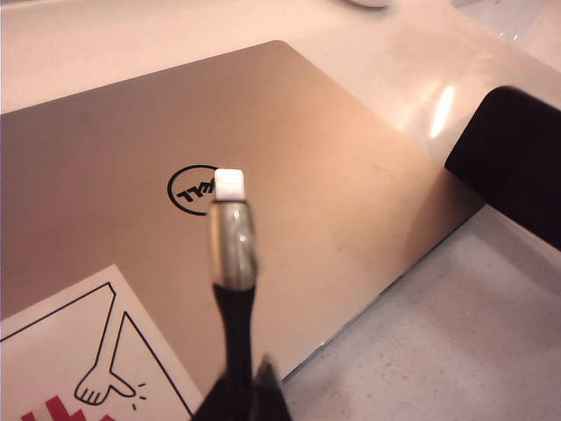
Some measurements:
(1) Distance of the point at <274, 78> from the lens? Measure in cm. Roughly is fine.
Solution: 32
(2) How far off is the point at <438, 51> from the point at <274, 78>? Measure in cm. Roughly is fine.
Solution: 24
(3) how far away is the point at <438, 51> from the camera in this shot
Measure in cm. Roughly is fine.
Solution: 46
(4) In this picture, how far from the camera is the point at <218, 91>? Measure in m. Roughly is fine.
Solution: 0.30
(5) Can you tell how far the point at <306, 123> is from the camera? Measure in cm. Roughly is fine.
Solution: 30
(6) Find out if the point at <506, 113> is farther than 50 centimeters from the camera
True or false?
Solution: false
